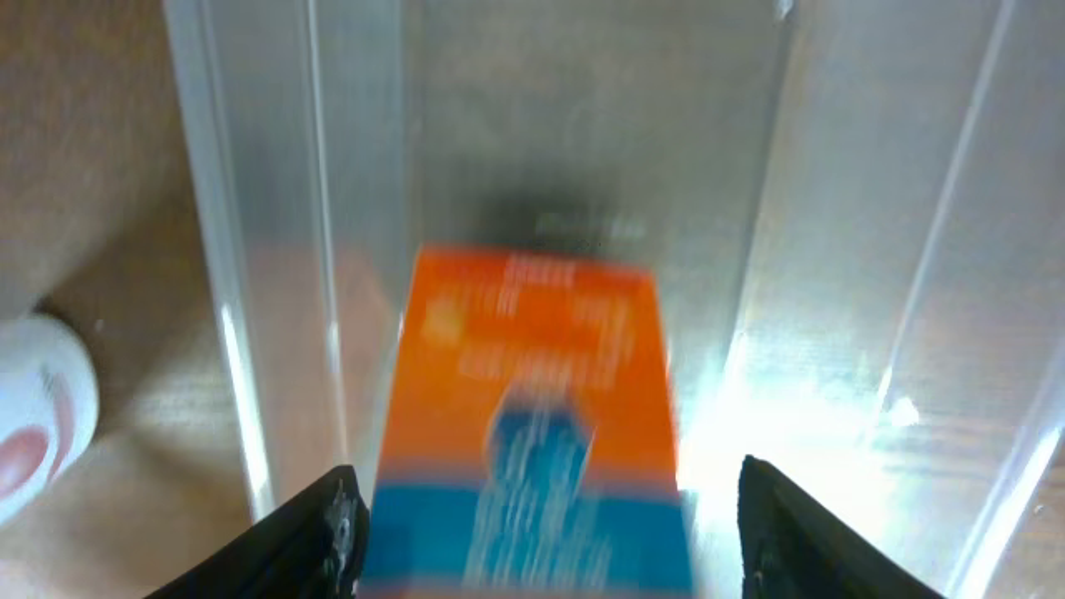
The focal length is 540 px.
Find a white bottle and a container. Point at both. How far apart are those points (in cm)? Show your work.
White bottle: at (50, 398), depth ~ 17.2 cm
Container: at (782, 150), depth ~ 16.8 cm
Offset across the image ~ 24.6 cm
Depth offset = 17.2 - 16.8 = 0.4 cm
Straight-line distance = sqrt(offset across the image**2 + depth offset**2) = sqrt(24.6**2 + 0.4**2) = 24.6 cm
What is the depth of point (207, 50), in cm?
15.6
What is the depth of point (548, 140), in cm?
16.6
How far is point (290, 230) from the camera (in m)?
0.176
